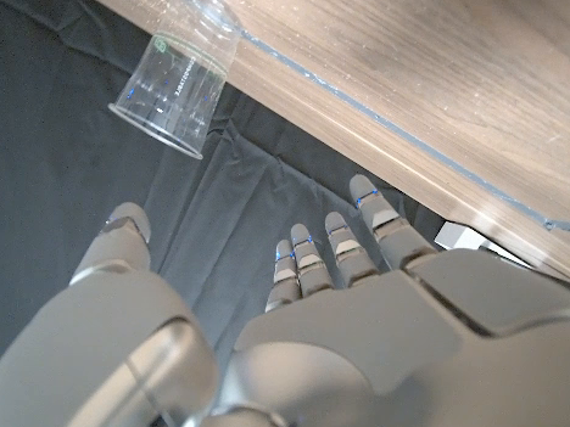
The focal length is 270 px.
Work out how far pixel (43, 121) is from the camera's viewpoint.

around 58.6 cm

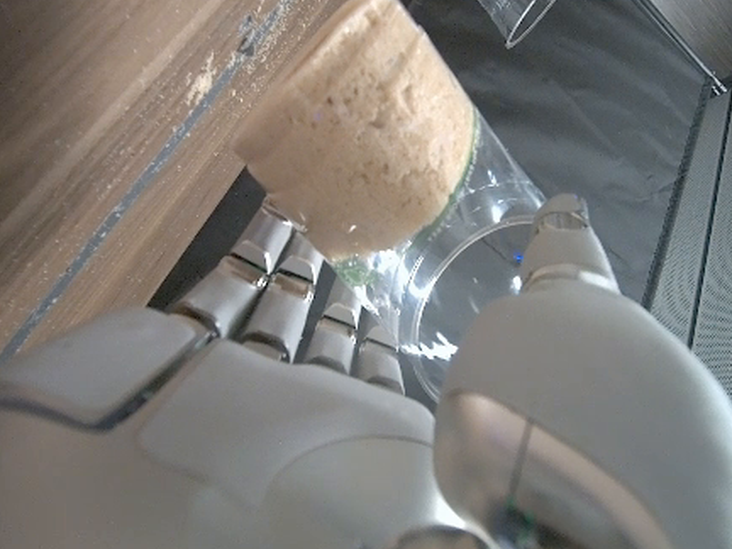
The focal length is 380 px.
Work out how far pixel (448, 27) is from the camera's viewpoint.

around 74.0 cm

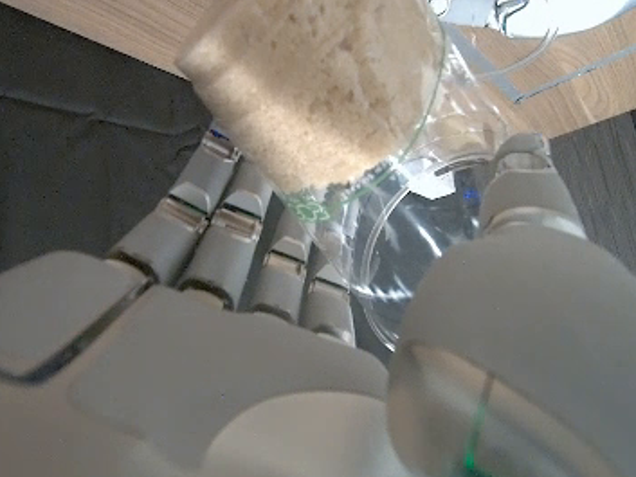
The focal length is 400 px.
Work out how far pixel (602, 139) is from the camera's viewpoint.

around 173.5 cm

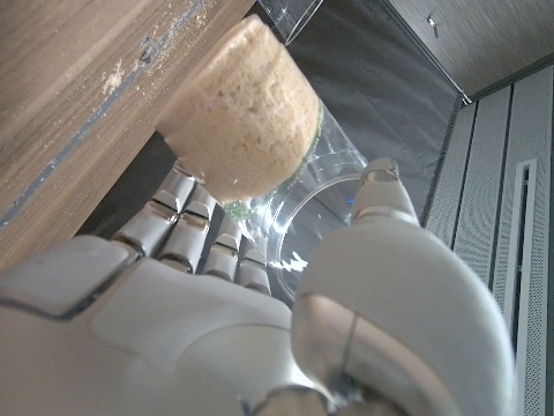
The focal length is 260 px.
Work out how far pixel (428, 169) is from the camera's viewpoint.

around 103.3 cm

